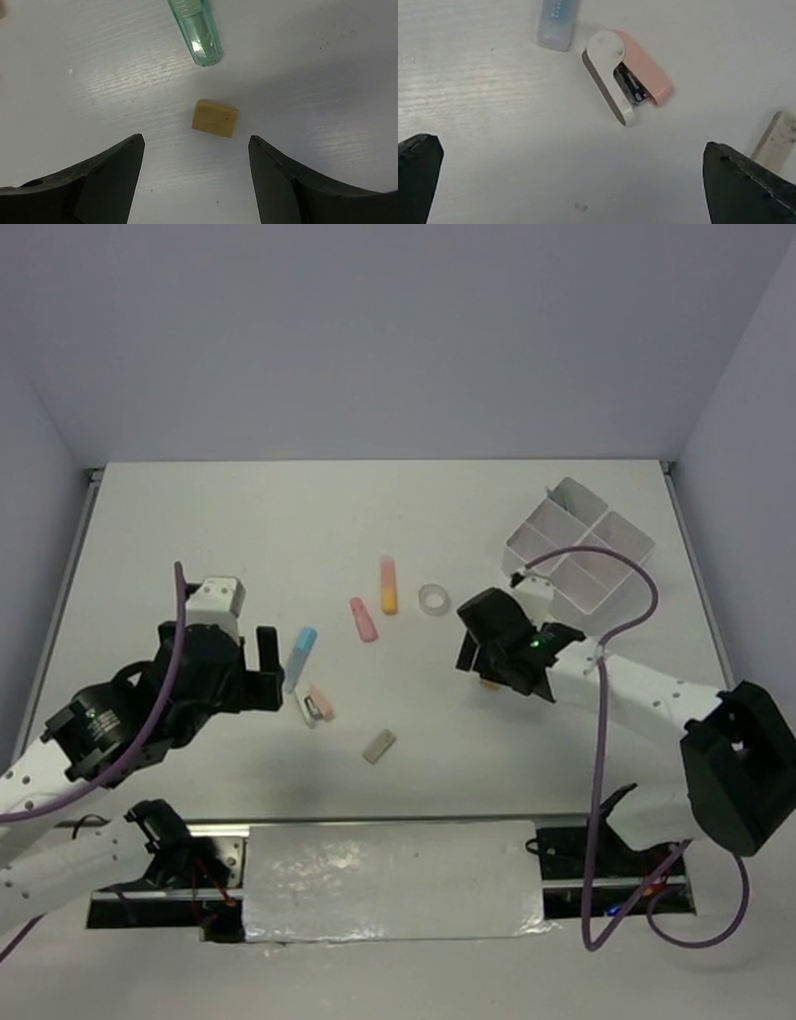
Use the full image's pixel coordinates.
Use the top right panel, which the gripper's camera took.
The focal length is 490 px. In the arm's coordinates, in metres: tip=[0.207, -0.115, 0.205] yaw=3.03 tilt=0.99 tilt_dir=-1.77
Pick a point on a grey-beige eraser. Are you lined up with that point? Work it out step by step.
Grey-beige eraser: pixel (777, 137)
Where the gripper would land if lowered straight down: (541, 146)
Gap right in the picture ≈ 0.169 m
Gap up in the picture ≈ 0.008 m
Picture right, in the arm's axes = (cos(yaw), sin(yaw)) = (cos(3.03), sin(3.03)) = (-0.994, 0.111)
Picture up, in the arm's axes = (-sin(yaw), cos(yaw)) = (-0.111, -0.994)
Move = gap right * picture right + gap up * picture up = 0.169 * (-0.994, 0.111) + 0.008 * (-0.111, -0.994) = (-0.169, 0.011) m
New position = tip + move = (0.207, -0.115) + (-0.169, 0.011) = (0.038, -0.104) m
Distance to move = sqrt((-0.169)^2 + 0.011^2) = 0.169 m
Lined up (within 0.02 m)? 0.169 >= 0.02, so no
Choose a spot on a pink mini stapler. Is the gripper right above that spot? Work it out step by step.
Pink mini stapler: pixel (627, 77)
Where the gripper would land if lowered straight down: (541, 146)
Gap right in the picture ≈ 0.056 m
Gap up in the picture ≈ 0.047 m
Picture right, in the arm's axes = (cos(yaw), sin(yaw)) = (cos(3.03), sin(3.03)) = (-0.994, 0.111)
Picture up, in the arm's axes = (-sin(yaw), cos(yaw)) = (-0.111, -0.994)
Move = gap right * picture right + gap up * picture up = 0.056 * (-0.994, 0.111) + 0.047 * (-0.111, -0.994) = (-0.061, -0.041) m
New position = tip + move = (0.207, -0.115) + (-0.061, -0.041) = (0.146, -0.156) m
Distance to move = sqrt((-0.061)^2 + (-0.041)^2) = 0.073 m
Lined up (within 0.02 m)? 0.073 >= 0.02, so no
